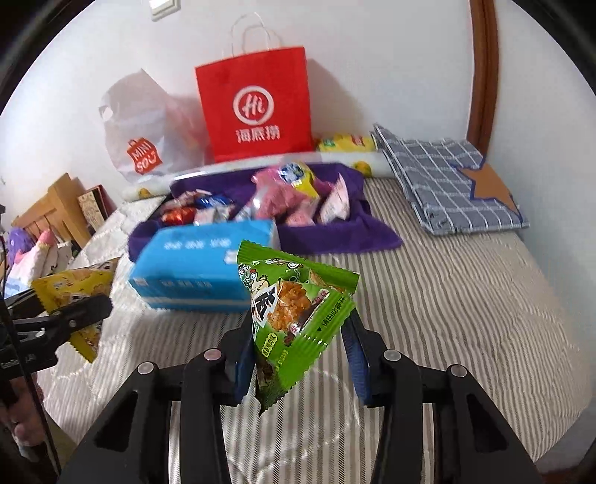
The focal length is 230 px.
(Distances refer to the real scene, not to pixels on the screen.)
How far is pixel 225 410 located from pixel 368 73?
2.108 feet

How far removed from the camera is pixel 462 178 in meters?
0.356

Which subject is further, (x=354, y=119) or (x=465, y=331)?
(x=354, y=119)

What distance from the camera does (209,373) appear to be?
65 millimetres

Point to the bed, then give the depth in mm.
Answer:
(447, 298), 212 mm

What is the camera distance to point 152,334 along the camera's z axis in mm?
199

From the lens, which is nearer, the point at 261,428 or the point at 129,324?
the point at 261,428

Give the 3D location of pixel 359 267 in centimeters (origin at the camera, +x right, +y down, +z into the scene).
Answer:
(6.6, 1.6, 25.5)

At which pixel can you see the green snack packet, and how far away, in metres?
(294, 317), 0.083 metres

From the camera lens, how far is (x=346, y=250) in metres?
0.270

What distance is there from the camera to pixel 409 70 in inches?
14.66

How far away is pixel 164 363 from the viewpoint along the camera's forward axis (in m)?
0.177

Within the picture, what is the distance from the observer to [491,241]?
0.272 meters

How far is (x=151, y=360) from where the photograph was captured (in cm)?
17.7

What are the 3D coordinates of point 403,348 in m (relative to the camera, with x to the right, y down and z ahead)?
(0.090, 0.084, 0.177)

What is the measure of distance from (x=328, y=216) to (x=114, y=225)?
0.476 m

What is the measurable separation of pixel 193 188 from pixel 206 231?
0.818ft

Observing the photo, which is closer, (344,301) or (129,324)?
(344,301)

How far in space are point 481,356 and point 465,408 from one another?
0.570 ft
